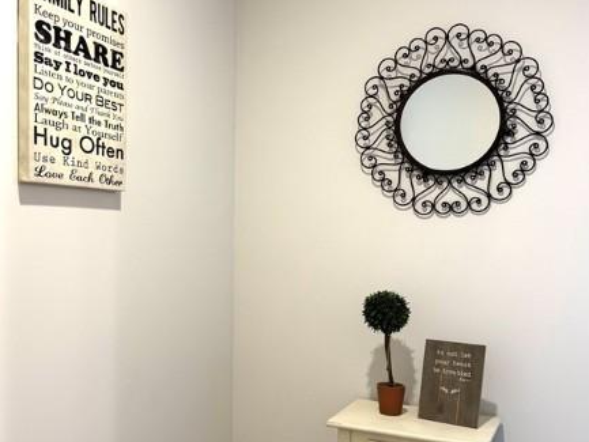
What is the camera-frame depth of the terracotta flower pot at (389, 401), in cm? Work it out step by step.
Opposite edges: (390, 382), (390, 416)
Actual size parallel to the image plane ~ 10.7 cm
Apparent size = 416 - 382 = 34 px
Focal length ~ 740 px
Distance from the camera = focal length * actual size / apparent size = 740 * 10.7 / 34 = 232.9 cm
